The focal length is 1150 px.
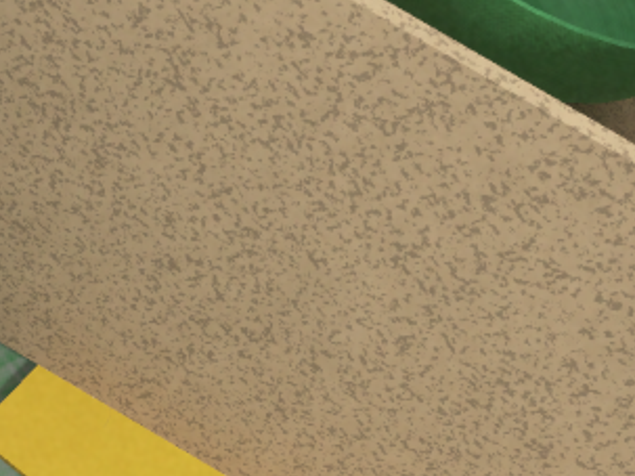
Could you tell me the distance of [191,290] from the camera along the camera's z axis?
292mm

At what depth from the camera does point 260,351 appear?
0.298 metres

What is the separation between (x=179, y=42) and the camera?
0.782 ft

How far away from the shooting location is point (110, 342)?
31.9 cm

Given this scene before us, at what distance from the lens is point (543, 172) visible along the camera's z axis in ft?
0.752

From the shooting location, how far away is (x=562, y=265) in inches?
9.60
